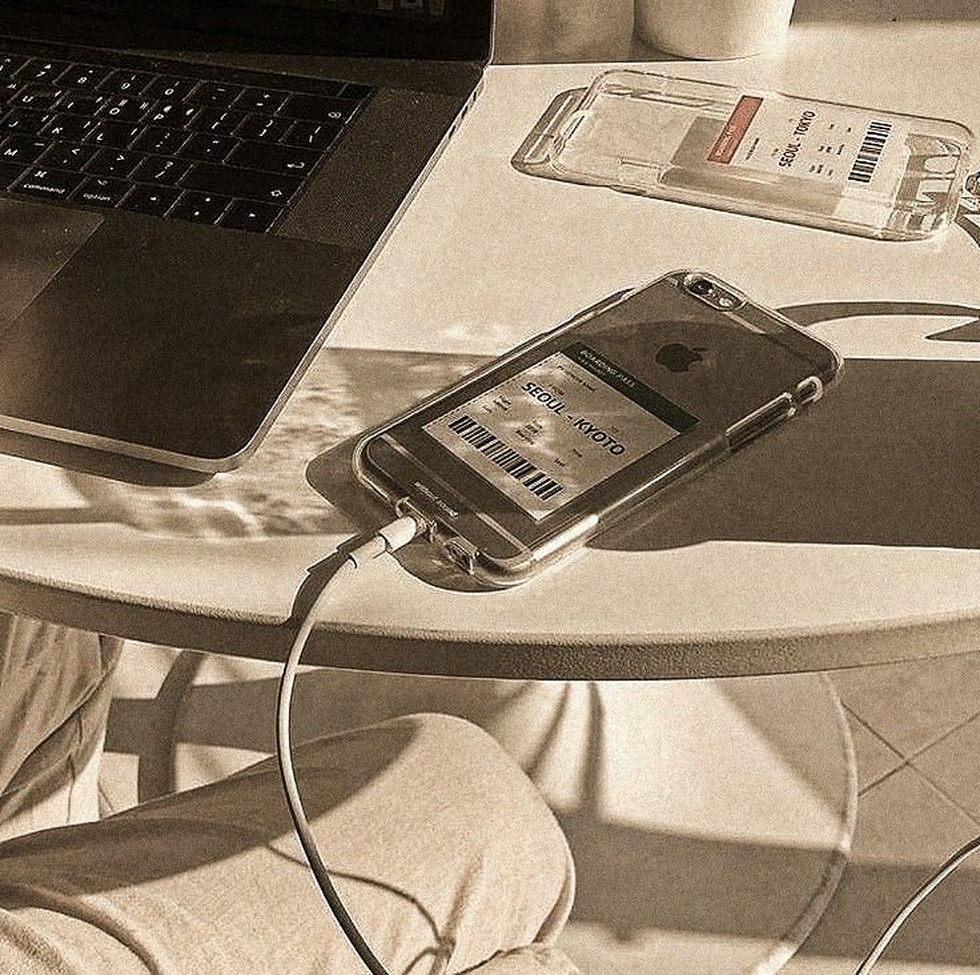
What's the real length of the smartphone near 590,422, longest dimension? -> I'd say 13.6 centimeters.
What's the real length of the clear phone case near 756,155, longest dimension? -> I'd say 15.5 centimeters.
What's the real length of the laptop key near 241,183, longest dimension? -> I'd say 4.0 centimeters.
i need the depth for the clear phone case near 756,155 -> 76.7 centimeters from the camera.
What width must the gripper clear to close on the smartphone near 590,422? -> 6.0 centimeters wide.
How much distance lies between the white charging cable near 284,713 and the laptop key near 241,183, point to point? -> 21.3 centimeters
